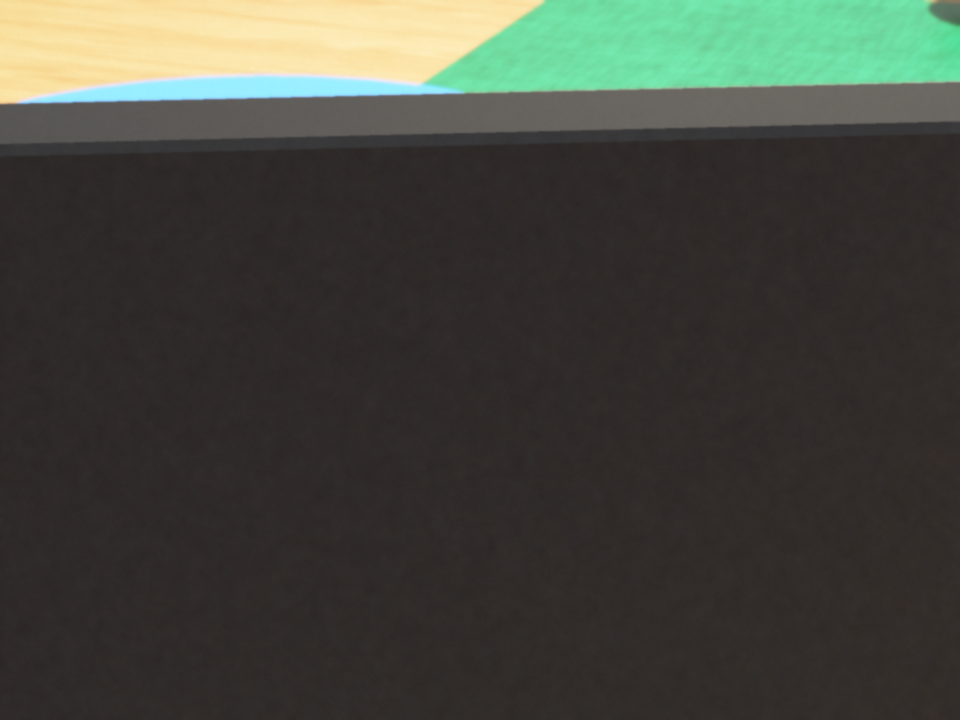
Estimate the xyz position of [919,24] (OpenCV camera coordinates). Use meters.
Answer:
(0.170, -0.129, 1.116)

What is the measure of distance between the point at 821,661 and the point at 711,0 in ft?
2.441

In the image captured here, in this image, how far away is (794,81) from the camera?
103.7 cm

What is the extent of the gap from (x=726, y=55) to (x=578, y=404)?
2.329ft

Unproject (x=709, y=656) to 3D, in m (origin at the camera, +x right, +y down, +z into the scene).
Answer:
(0.034, 0.045, 0.434)

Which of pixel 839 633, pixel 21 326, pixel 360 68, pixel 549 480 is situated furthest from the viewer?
pixel 360 68

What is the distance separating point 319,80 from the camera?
37.72 inches

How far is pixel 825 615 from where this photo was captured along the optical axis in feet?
1.397

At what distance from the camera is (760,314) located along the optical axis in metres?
0.363

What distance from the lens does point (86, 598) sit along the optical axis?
410 millimetres

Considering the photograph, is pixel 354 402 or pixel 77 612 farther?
pixel 77 612

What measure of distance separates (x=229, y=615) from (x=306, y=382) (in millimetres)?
59

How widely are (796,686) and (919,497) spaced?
54 mm

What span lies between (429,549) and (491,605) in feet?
0.060

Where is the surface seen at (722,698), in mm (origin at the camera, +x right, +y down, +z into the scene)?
(37, 52, 445)

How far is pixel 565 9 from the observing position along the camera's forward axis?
3.749ft

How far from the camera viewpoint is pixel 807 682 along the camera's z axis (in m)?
0.442

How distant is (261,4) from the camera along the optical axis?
115.6 cm

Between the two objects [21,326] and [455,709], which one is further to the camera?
[455,709]

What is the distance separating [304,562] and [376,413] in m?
0.038

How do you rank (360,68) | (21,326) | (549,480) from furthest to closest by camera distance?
(360,68), (549,480), (21,326)

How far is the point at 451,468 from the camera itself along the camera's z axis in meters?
0.388
